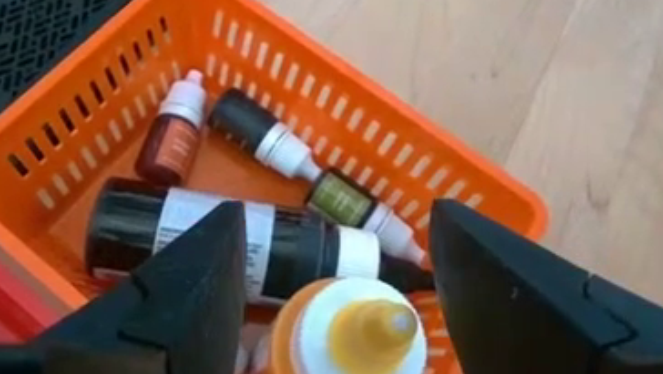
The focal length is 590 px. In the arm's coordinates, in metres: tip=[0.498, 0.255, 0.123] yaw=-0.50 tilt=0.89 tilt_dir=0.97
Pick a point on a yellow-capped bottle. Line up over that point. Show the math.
Yellow-capped bottle: pixel (352, 342)
Going straight down, the gripper lands at: (306, 272)
Offset right in the image ≈ 0.006 m
Offset up in the image ≈ -0.019 m
Image right, in the arm's axes = (cos(yaw), sin(yaw)) = (cos(-0.50), sin(-0.50)) = (0.878, -0.479)
Image up, in the arm's axes = (-sin(yaw), cos(yaw)) = (0.479, 0.878)
Move = offset right × image right + offset up × image up = 0.006 × (0.878, -0.479) + (-0.019) × (0.479, 0.878) = (-0.004, -0.020) m
Target = tip + move = (0.498, 0.255) + (-0.004, -0.020) = (0.494, 0.235) m
Distance to move = √((-0.004)² + (-0.020)²) = 0.02040 m
Lined up to begin with (within 0.02 m)? 0.02040 ≥ 0.02, so no
